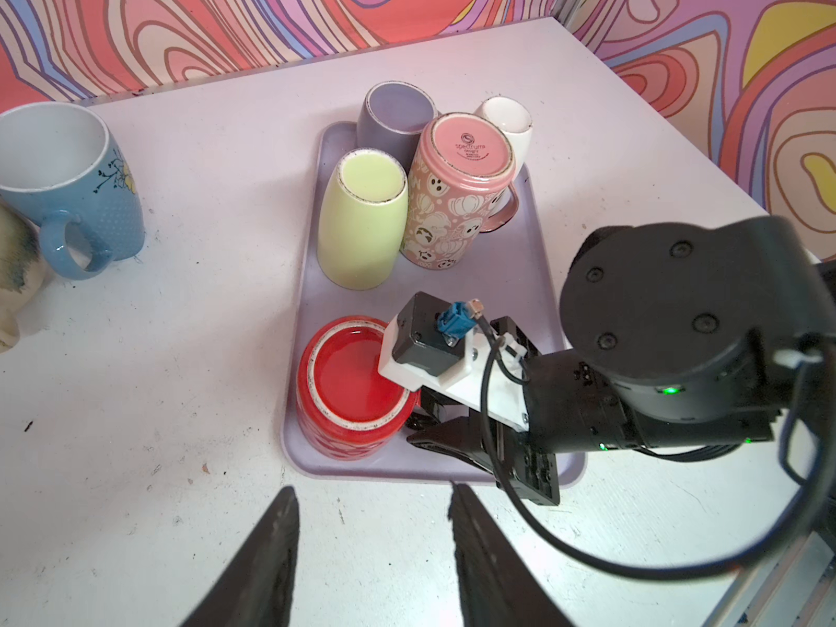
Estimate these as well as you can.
[request] Of the blue floral mug @ (46, 155) or the pale green mug @ (363, 210), which one would someone be wrong to call the one on the left in this photo?
[reply] The pale green mug
[request] Printed on a clear overhead transparency and flipped over, which side of the blue floral mug @ (46, 155) would the pale green mug @ (363, 210) show up on, left or right?
[reply] Left
